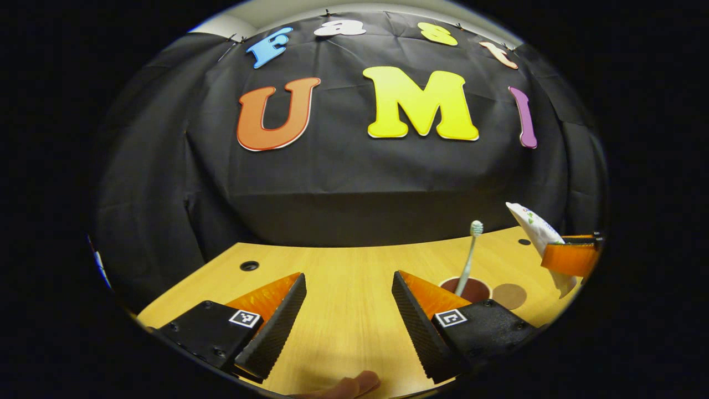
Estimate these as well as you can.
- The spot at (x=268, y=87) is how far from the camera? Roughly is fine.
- 17 inches.
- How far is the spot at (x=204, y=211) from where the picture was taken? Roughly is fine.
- 19 inches.
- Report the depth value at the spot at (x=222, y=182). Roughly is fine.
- 18 inches.
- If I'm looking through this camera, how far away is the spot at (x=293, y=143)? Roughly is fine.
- 18 inches.
